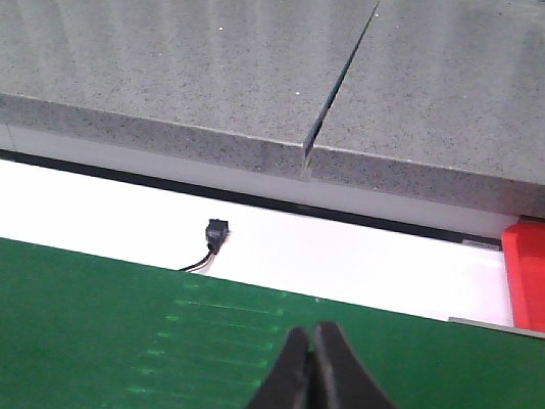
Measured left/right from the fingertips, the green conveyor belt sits twelve centimetres to the left.
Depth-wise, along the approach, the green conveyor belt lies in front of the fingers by eighteen centimetres.
